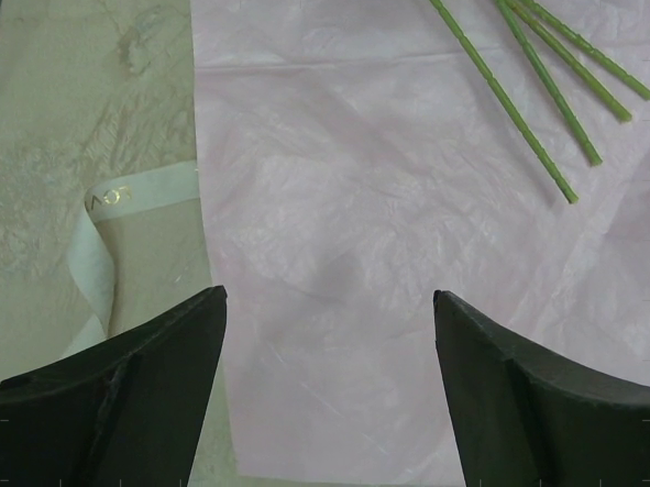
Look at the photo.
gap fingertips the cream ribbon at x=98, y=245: 19 cm
